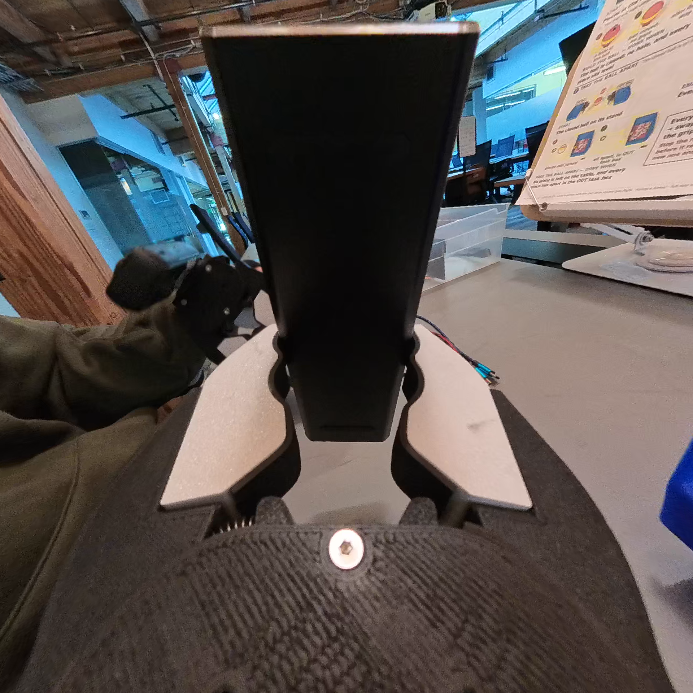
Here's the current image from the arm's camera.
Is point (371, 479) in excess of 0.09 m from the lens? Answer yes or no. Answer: Yes
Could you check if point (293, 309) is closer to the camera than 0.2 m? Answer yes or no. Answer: Yes
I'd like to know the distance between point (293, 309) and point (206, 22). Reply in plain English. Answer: Point (206, 22) lies at a distance from point (293, 309) of about 6.032 m.
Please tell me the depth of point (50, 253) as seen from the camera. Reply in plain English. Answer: The depth of point (50, 253) is 0.699 m.
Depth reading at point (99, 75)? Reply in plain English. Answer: The distance between the camera and point (99, 75) comes out to 3.936 m.
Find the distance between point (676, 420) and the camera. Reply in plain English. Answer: The distance between the lens and point (676, 420) is 0.200 m.
